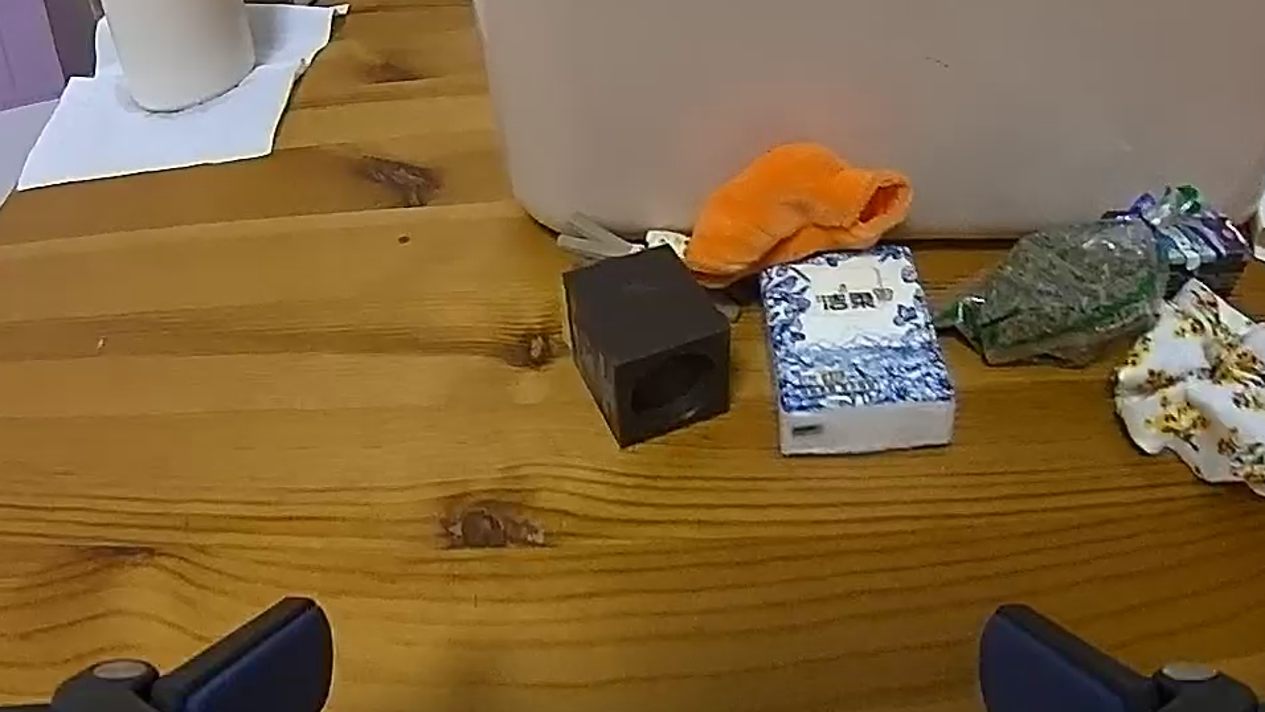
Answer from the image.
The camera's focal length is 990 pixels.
Q: To push the blue-and-white tissue pack aside, should the gripper travel along the left or right part of the frame?
A: right
Q: Which direction, left or right, would a camera pan that heads away from the blue-and-white tissue pack?
A: left
